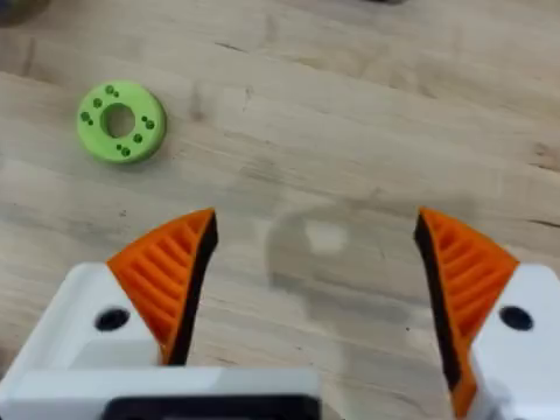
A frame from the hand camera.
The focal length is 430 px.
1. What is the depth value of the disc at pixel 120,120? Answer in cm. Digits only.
48.3
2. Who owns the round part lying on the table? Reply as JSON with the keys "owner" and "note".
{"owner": null, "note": "The photo can't show who owns it."}
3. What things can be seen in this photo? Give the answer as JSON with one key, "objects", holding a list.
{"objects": ["green ring-shaped disc with small holes", "two orange and black gripper fingers with white mounts", "wooden surface", "partly visible dark object at the top edge", "partly visible dark object at the top left corner"]}
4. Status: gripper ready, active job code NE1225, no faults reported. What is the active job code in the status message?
The active job code is NE1225.
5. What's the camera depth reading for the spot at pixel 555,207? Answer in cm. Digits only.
45.9
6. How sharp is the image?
Slightly soft and blurry.
